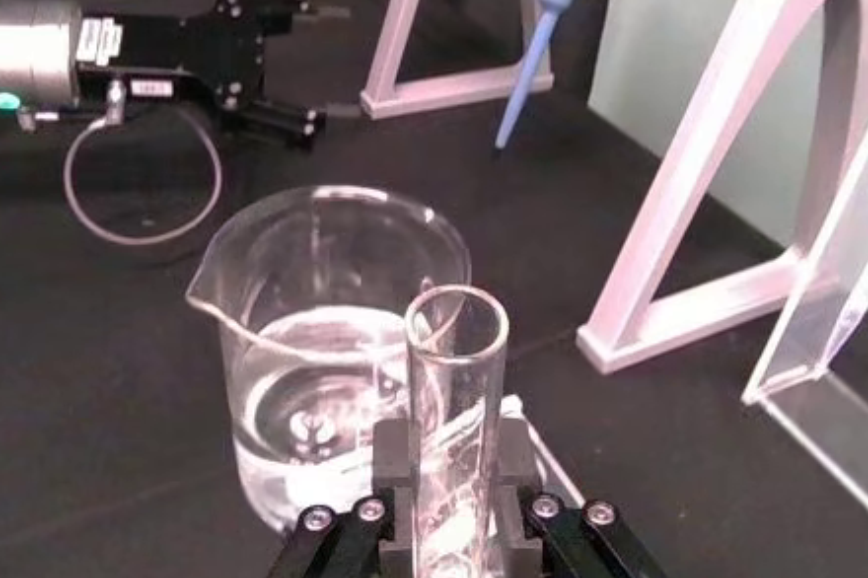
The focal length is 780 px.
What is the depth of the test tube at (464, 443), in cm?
14.1
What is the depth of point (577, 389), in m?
0.389
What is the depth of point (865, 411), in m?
0.374
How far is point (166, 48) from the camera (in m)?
0.414
